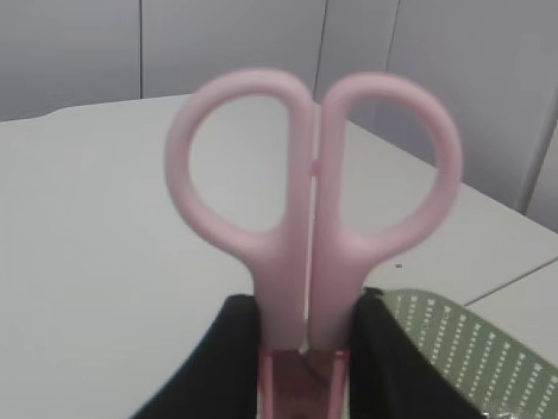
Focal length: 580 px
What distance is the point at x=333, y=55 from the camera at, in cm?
115 centimetres
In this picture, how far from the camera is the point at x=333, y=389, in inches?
5 inches
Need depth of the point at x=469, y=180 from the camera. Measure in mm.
953 millimetres
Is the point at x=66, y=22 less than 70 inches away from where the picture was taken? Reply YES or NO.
YES
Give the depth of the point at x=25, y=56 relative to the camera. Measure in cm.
86 centimetres
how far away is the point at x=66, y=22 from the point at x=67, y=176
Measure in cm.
30 centimetres
